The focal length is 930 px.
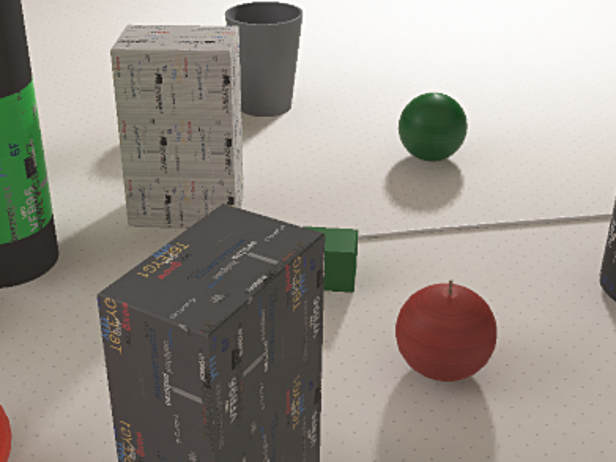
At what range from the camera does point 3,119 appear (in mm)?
664

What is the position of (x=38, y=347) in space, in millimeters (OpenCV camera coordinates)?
(-193, 84, 658)

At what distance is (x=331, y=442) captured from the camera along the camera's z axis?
58.0 cm

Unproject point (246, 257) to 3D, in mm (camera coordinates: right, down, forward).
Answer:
(-29, 13, 436)

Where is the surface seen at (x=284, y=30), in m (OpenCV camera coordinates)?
(-0.025, -0.207, 0.966)

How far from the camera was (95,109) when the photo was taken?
103.6 centimetres

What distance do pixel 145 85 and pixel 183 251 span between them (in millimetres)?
335

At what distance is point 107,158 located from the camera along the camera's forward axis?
3.045 feet

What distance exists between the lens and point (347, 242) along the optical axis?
0.720 metres

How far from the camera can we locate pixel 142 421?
0.434 m

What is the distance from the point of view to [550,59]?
3.873 feet

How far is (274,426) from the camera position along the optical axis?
46.6cm

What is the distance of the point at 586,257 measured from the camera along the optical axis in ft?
2.537
